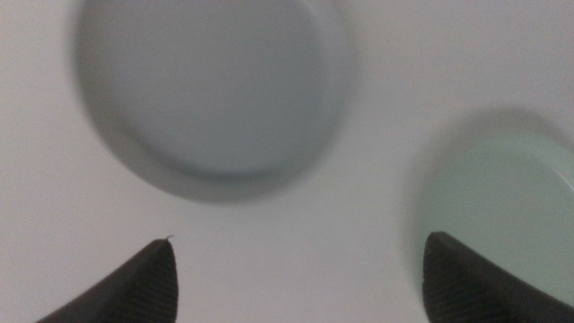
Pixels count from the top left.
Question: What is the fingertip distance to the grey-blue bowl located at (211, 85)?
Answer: 19.7 centimetres.

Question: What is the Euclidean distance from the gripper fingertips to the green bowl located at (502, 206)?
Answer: 26.6 centimetres.

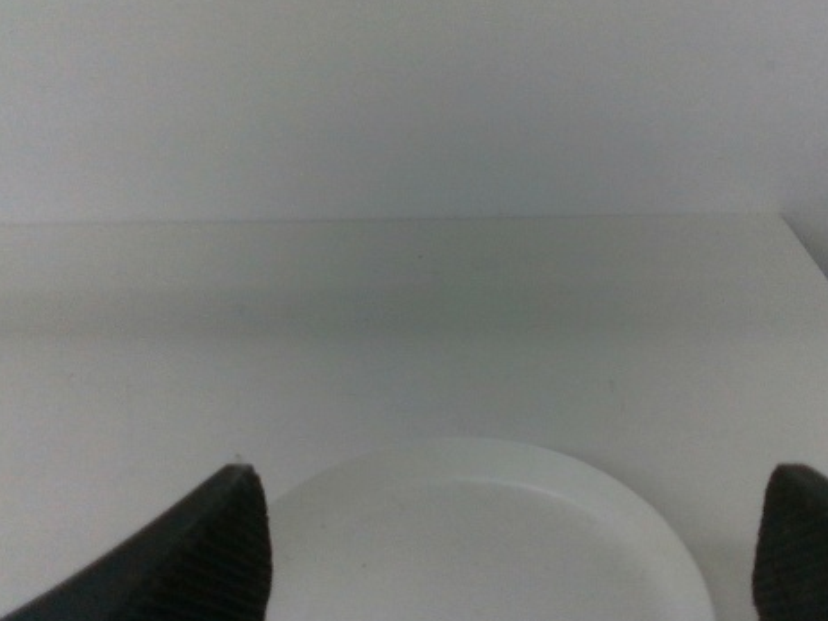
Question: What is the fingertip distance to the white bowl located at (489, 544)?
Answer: 21.8 centimetres.

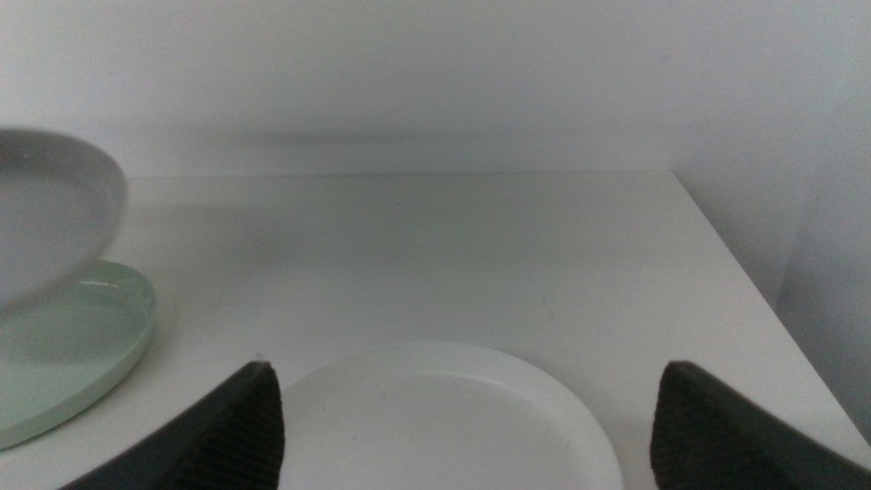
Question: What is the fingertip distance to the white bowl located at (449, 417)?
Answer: 21.9 centimetres.

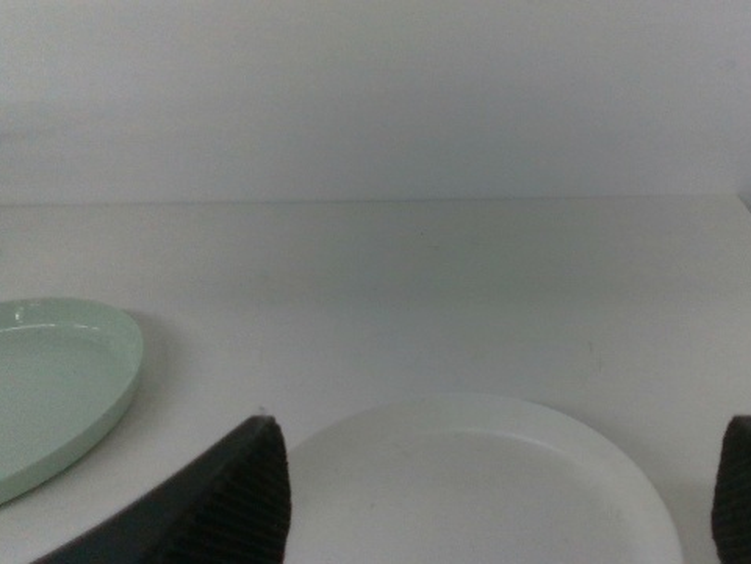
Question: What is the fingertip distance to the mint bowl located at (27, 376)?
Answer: 39.5 centimetres.

